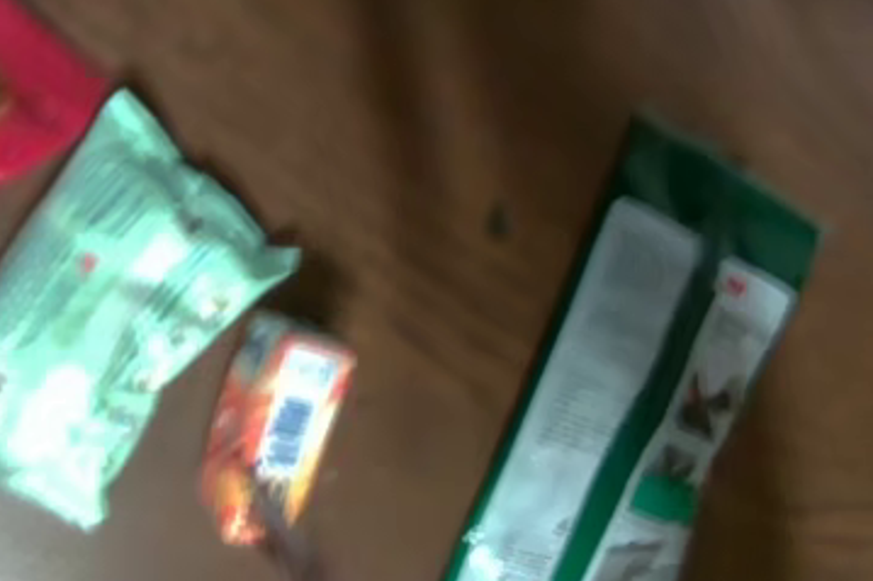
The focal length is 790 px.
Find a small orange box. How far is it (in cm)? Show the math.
Pixel: (285, 385)
Edge pixels: (229, 540), (307, 328)
Size in pixels = √((307 − 229)² + (540 − 328)²) = 226 px
Real size ≈ 7.8 cm
Distance from the camera = focal length × real size ÷ size in pixels = 790 × 7.8 ÷ 226 = 27.3 cm
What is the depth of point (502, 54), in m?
0.324
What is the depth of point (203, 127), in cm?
28.4
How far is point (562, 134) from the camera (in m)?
0.344
